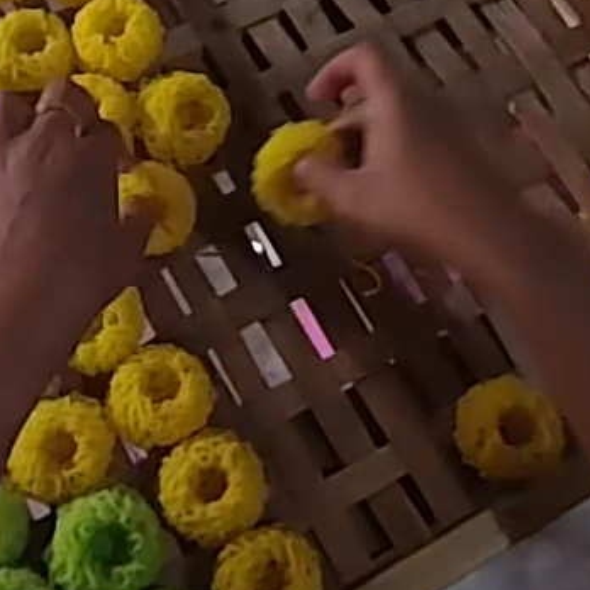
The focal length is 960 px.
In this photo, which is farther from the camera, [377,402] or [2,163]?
[377,402]

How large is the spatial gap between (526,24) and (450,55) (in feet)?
0.179

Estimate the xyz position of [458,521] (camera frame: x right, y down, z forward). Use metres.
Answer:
(0.080, 0.111, 0.494)

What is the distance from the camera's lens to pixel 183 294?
0.520 m

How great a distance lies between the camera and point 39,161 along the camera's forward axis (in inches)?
16.77

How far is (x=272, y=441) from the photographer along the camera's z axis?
0.505 m

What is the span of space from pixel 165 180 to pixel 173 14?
0.128 metres

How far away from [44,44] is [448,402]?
0.298m

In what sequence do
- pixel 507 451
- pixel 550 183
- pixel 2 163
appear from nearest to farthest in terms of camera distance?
pixel 2 163 → pixel 507 451 → pixel 550 183

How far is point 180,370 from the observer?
1.590 ft

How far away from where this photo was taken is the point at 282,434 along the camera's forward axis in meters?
0.506

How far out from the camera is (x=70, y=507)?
18.12 inches

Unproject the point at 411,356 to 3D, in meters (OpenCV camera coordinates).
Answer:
(0.062, 0.033, 0.530)

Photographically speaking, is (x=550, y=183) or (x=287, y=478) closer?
(x=287, y=478)

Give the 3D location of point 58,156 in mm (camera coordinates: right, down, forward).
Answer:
(-107, -63, 427)

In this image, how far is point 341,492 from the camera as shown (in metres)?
0.497

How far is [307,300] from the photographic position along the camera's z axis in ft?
1.727

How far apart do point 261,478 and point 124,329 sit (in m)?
0.102

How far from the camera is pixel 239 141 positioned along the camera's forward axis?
0.545 meters

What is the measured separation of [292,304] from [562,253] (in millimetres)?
154

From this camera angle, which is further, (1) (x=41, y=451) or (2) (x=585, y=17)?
(2) (x=585, y=17)

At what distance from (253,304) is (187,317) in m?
0.037

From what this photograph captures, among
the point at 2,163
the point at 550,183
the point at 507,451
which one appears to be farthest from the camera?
the point at 550,183
